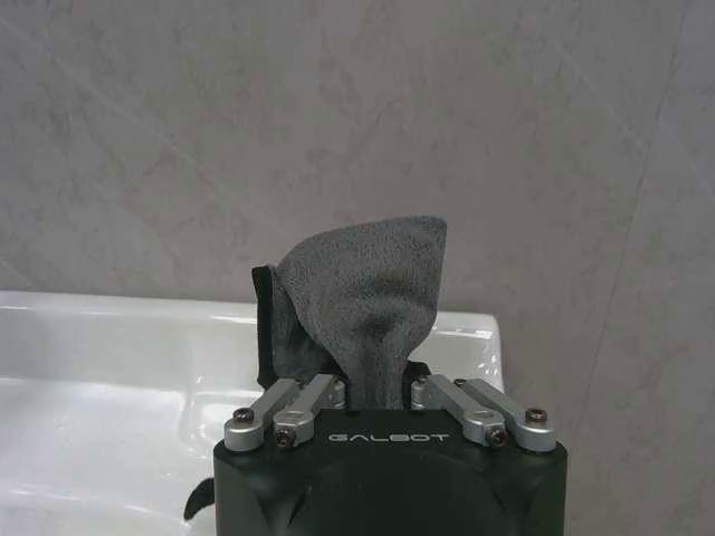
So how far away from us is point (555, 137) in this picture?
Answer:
approx. 28.6 centimetres
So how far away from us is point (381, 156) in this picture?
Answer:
approx. 30.4 centimetres
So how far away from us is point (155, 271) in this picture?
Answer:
approx. 36.3 centimetres
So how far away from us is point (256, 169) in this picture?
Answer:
approx. 31.7 centimetres
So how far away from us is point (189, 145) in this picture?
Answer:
approx. 31.3 centimetres
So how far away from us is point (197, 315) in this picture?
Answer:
approx. 35.3 centimetres
